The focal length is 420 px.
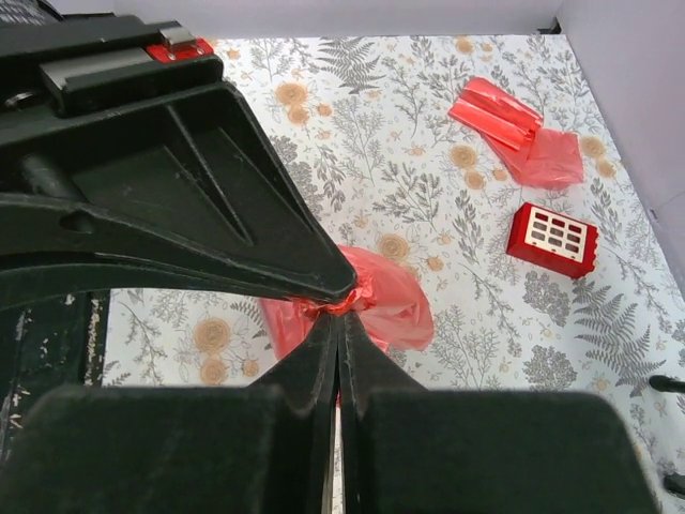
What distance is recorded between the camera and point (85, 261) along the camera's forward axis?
0.12 m

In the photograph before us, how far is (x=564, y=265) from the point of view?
51.5cm

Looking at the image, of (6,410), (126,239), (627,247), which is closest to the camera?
(126,239)

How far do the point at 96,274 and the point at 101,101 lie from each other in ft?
0.16

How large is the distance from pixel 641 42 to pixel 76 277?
738 millimetres

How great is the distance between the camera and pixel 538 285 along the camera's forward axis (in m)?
0.52

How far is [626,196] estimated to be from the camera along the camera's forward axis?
0.59 meters

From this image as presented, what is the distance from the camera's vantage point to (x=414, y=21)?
0.72 metres

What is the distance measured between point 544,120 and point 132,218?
2.184 ft

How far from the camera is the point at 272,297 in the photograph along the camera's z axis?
0.14 m

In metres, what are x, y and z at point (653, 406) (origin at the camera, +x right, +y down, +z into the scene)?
(0.355, 0.165, 0.476)

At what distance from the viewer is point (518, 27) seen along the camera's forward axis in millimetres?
759

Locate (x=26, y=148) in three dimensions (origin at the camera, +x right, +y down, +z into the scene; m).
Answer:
(-0.079, -0.028, 0.104)

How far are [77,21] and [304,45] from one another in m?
0.60

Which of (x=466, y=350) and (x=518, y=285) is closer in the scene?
(x=466, y=350)

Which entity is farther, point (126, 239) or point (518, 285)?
point (518, 285)

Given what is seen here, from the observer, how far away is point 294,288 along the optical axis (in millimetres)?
131

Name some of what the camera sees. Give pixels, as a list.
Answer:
- bag [391,302]
